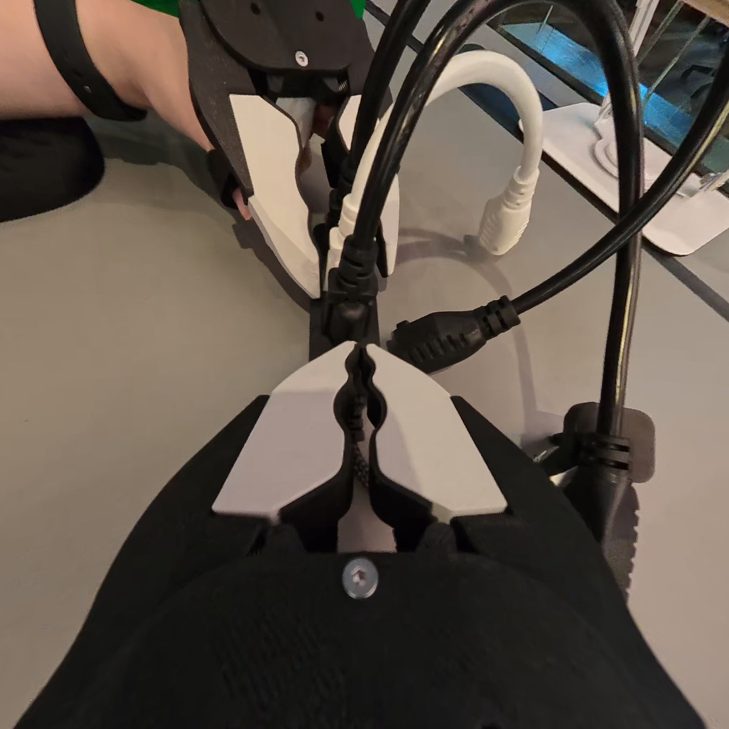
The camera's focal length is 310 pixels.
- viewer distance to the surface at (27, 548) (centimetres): 12.5
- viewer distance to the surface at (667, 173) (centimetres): 11.4
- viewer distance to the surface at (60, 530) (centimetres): 12.9
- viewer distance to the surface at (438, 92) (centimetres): 11.2
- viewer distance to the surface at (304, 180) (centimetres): 25.0
